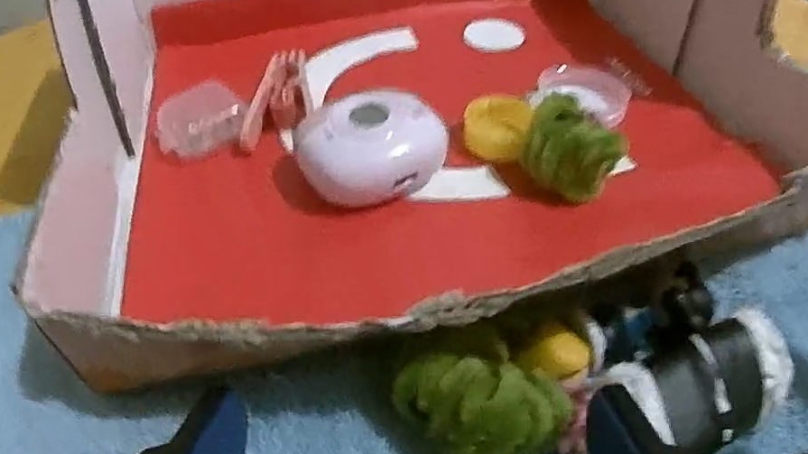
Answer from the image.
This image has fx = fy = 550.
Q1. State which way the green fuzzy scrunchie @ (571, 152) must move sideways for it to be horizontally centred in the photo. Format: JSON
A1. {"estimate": "left"}

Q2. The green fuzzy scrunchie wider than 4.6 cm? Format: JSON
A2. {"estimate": false}

